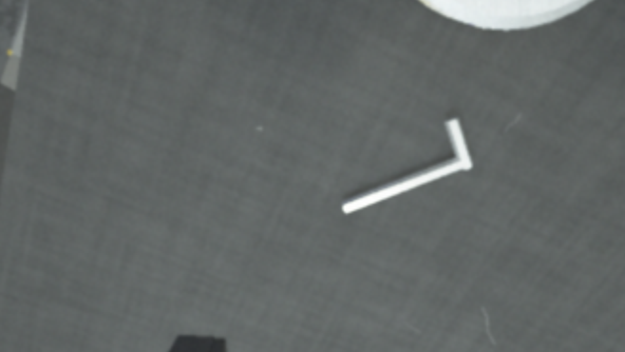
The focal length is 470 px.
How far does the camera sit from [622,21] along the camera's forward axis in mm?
183

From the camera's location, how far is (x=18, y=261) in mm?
236

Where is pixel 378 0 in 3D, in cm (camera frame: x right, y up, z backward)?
(2.6, 6.5, -18.4)

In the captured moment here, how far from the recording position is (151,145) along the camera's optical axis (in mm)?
210

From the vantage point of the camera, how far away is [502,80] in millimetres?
193

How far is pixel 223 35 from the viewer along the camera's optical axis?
191mm

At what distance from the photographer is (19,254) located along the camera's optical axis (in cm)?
23.4

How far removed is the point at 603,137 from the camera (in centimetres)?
19.9

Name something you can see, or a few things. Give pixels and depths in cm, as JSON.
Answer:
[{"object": "hex key", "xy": [422, 176], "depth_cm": 20.4}]

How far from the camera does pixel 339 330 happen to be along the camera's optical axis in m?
0.244
